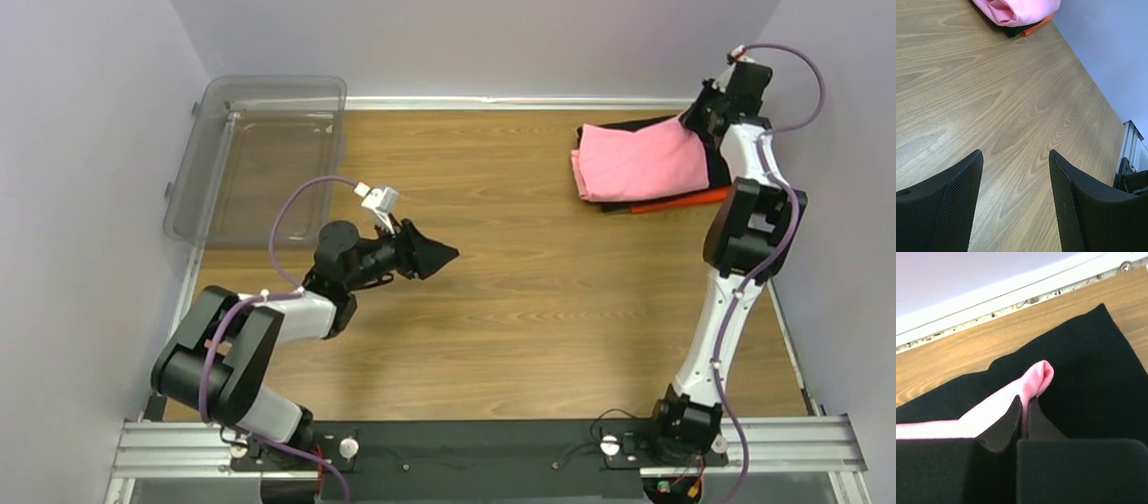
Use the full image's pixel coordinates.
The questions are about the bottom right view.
gripper advance to level with the black t-shirt at [1101, 370] ... 33 millimeters
sideways alignment to the black t-shirt at [1101, 370] ... Right: 58 millimeters
